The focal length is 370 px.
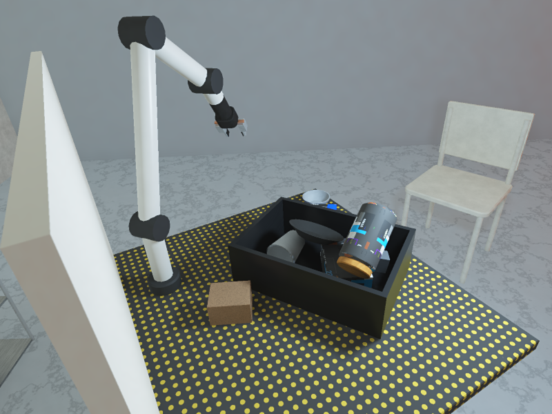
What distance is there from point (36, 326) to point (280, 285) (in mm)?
1697

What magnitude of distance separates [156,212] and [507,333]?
797 millimetres

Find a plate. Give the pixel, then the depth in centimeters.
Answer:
(316, 232), 98.1 centimeters

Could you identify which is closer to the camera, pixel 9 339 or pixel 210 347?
pixel 210 347

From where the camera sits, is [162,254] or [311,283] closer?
[311,283]

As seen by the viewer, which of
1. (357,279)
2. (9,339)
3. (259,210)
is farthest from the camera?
(9,339)

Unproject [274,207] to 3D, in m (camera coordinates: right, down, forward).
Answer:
(-0.003, 0.001, 1.021)

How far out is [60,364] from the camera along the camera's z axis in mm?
1696

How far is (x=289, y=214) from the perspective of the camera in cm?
106.7

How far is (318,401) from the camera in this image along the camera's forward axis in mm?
660

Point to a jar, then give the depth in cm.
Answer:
(367, 239), 76.6 cm

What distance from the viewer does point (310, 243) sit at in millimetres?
1061

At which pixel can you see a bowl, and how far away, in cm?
[316, 196], 127.2 cm

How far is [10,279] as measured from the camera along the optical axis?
7.342 ft

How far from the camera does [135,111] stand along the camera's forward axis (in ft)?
2.487

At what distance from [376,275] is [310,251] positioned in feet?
0.634

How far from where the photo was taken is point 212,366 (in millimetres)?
733

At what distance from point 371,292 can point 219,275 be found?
41.6 centimetres

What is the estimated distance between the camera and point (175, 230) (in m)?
2.610

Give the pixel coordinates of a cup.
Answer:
(289, 244)

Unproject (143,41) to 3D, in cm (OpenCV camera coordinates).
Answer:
(-25.7, -32.2, 71.1)
